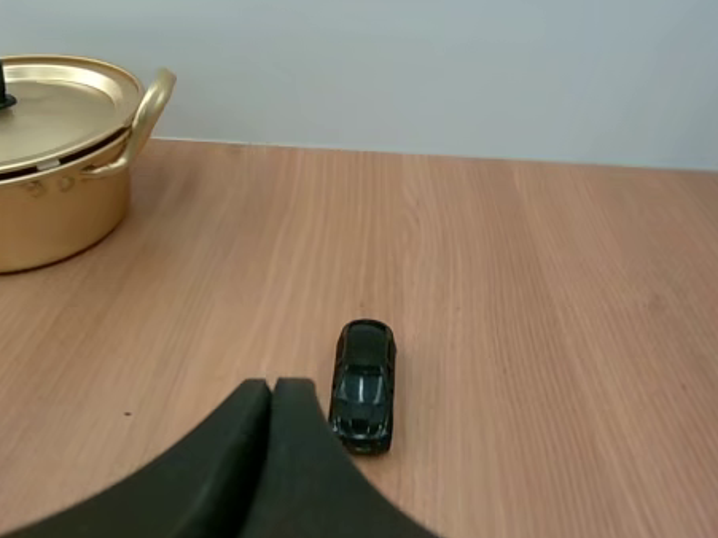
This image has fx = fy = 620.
Give your best guess for how wide the car is. Report lengths in cm. Digits only. 2.6
Could you estimate how far the car is from the camera, in cm? Digits only. 26.0
